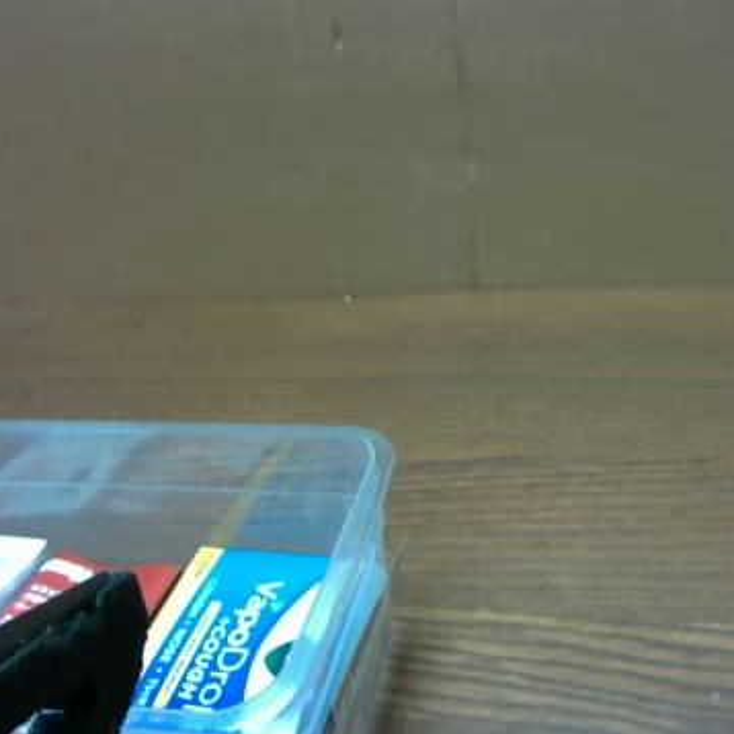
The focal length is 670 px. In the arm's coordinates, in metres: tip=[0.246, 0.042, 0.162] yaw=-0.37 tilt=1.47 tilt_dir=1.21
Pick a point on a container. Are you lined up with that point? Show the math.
Container: pixel (132, 491)
Going straight down, the gripper lands: below the image
Offset right in the image ~ -0.165 m
Offset up in the image ~ 0.176 m
Image right, in the arm's axes = (cos(yaw), sin(yaw)) = (cos(-0.37), sin(-0.37)) = (0.932, -0.362)
Image up, in the arm's axes = (-sin(yaw), cos(yaw)) = (0.362, 0.932)
Move = offset right * image right + offset up * image up = -0.165 * (0.932, -0.362) + 0.176 * (0.362, 0.932) = (-0.090, 0.224) m
Target = tip + move = (0.246, 0.042) + (-0.090, 0.224) = (0.156, 0.266) m
Length of the move = sqrt((-0.090)**2 + 0.224**2) = 0.241 m
Lined up (within 0.02 m)? 0.241 >= 0.02, so no
